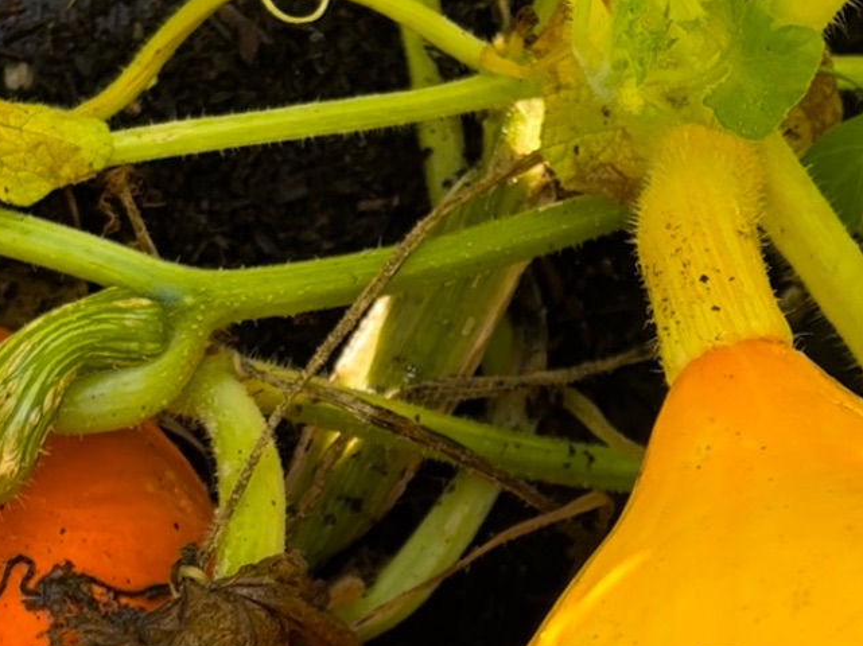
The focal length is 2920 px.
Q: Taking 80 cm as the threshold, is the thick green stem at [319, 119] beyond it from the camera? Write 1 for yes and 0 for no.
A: 0
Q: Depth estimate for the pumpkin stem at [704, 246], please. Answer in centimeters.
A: 56.3 cm.
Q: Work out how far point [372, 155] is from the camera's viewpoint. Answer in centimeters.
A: 75.1 cm.
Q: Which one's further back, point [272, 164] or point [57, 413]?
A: Point [272, 164].
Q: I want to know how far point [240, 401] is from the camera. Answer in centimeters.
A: 63.0 cm.
